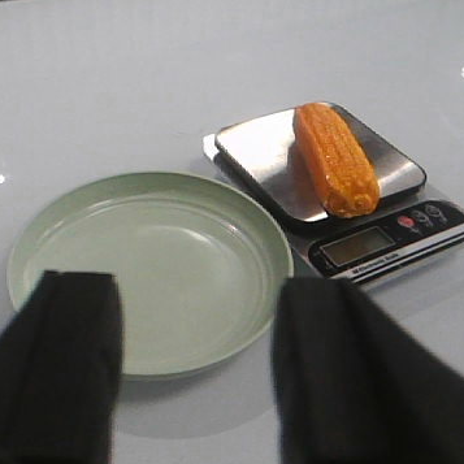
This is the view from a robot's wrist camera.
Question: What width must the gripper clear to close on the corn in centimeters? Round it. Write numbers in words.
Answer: Four centimetres.

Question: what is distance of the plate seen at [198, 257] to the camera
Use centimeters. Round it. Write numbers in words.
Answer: Forty-eight centimetres.

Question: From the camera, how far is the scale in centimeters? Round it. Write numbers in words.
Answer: Forty-nine centimetres.

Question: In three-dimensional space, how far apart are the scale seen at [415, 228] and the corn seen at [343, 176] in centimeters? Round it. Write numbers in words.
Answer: Eight centimetres.

